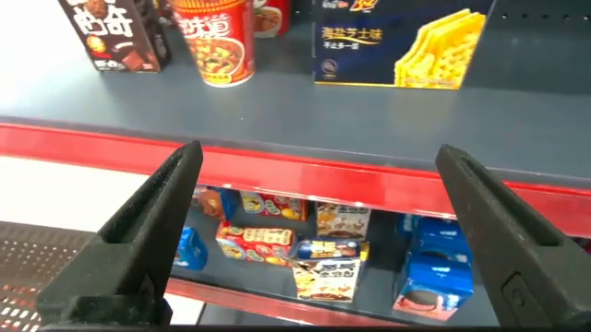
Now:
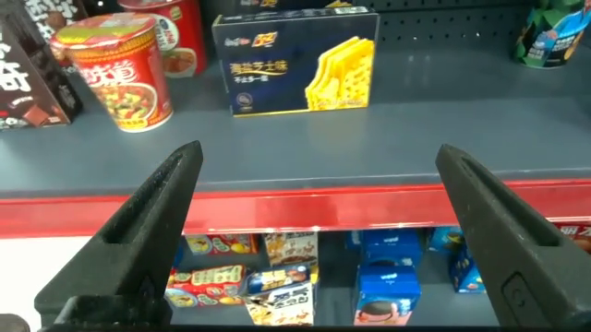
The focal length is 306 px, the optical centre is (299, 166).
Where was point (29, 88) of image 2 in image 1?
[131, 34]
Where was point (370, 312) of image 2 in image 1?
[413, 300]
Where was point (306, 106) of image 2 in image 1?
[392, 81]
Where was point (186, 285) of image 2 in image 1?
[238, 239]
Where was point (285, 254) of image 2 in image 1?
[334, 228]
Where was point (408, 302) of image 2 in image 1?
[456, 298]
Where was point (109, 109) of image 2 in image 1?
[199, 61]
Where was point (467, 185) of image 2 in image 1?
on the gripper
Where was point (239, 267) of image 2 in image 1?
[289, 232]
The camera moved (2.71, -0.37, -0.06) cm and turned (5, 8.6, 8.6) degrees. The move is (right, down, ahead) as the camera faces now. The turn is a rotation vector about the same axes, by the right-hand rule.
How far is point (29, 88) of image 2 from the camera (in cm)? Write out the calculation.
Match in image 1: (131, 34)
Lens distortion: too large to triangulate
Depth by eye ~ 29.8 cm
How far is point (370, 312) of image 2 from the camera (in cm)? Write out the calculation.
Match in image 1: (413, 300)
Lens distortion: small
Corrected for the turn = (413, 300) rotated by (-5, -8.6, -8.6) degrees = (387, 310)
Shift in x = 387 - 370 = 17 px
Pixels from centre = 387 - 299 = 88 px
Depth = (focal length * move right - pixels from centre * move ahead) / shift = (306 * 2.71 - 88 * (-0.06)) / 17 = (829.26 - (-5.28)) / 17 = 834.54 / 17 = 49.1 cm
